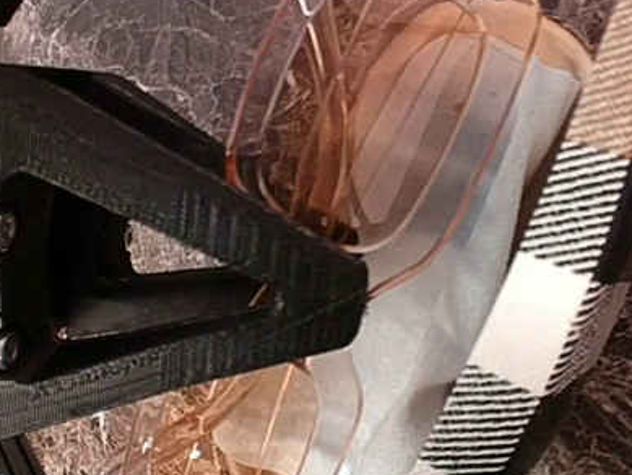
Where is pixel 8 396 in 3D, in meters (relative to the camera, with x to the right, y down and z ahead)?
(-0.054, 0.027, 0.084)

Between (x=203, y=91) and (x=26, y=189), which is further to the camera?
(x=203, y=91)

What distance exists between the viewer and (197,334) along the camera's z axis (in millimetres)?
92

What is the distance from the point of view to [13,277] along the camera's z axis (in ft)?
0.276

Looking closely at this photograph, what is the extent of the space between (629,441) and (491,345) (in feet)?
0.266

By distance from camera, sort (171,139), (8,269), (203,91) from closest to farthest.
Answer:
(8,269)
(171,139)
(203,91)

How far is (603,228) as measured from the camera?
2.47 inches

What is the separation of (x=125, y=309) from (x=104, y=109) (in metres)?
0.047

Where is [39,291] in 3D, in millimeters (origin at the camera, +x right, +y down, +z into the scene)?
(-50, 10, 92)

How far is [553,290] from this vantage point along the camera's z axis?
0.066 m

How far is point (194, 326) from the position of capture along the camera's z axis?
0.309 feet

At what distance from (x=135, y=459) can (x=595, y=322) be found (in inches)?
8.59

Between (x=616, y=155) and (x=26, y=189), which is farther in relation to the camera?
(x=26, y=189)

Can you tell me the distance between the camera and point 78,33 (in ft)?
1.007

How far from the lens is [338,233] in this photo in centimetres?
12.7

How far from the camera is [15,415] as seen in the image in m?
0.086

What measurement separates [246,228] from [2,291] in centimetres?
4.2

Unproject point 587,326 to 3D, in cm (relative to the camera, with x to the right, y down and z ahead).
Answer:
(3.5, 1.1, 6.5)

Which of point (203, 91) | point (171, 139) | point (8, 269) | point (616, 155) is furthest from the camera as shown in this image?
point (203, 91)

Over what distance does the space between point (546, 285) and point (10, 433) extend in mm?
92

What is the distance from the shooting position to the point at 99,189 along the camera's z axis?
0.081 meters

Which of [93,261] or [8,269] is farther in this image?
[93,261]

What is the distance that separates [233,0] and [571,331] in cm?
20.4
